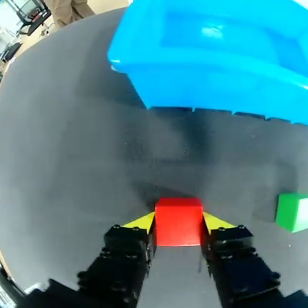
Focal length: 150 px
- The spot at <232, 94> closer than the spot at <234, 219>? (Y/N)
- Y
- Give the depth of the red cube @ <179, 221> relative to the camera. A rough figure will do.
- 93 mm
- Q: distance between the spot at <234, 219> and the red cube @ <179, 221>? A rough figure will do.
- 52 mm
- Which is nearer to the camera, would you say: the spot at <191, 202> or the spot at <137, 195>?
- the spot at <191, 202>
- Does the spot at <149, 233> sit beyond the 110 mm mark from the camera? (Y/N)
- N
